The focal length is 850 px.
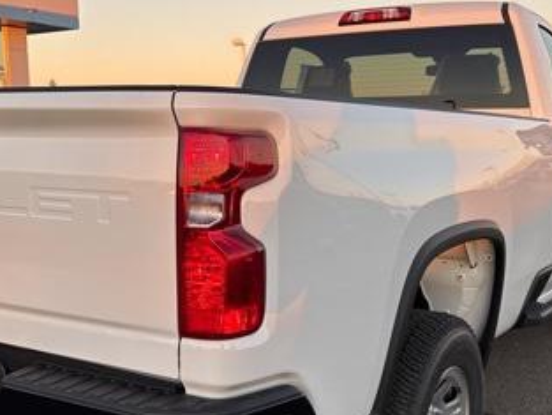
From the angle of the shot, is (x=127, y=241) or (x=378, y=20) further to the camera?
(x=378, y=20)

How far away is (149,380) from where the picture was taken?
6.68ft

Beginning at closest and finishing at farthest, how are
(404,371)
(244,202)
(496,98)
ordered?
(244,202) → (404,371) → (496,98)

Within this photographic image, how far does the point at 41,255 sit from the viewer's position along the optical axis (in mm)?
2183

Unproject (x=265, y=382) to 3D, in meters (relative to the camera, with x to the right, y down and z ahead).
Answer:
(-0.03, 0.42, 2.01)

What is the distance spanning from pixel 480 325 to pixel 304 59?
2.12 m

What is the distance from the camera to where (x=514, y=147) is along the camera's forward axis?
3.38m

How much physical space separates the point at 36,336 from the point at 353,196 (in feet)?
3.03

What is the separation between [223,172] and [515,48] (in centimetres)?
285

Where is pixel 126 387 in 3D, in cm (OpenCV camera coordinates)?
(-37, 45, 205)

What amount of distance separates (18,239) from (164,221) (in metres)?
0.50

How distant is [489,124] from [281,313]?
1483 mm

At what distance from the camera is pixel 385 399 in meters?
2.53

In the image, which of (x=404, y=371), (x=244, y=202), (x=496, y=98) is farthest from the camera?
(x=496, y=98)

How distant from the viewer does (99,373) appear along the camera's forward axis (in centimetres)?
212

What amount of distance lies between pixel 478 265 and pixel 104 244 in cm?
183

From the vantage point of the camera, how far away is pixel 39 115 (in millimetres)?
2148

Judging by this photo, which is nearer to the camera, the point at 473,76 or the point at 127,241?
the point at 127,241

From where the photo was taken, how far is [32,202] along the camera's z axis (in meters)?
2.18

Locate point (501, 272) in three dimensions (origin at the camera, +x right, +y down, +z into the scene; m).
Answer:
(0.89, 0.26, 3.36)

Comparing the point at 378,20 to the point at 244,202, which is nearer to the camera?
the point at 244,202

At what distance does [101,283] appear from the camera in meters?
2.08

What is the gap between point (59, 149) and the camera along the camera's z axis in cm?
213
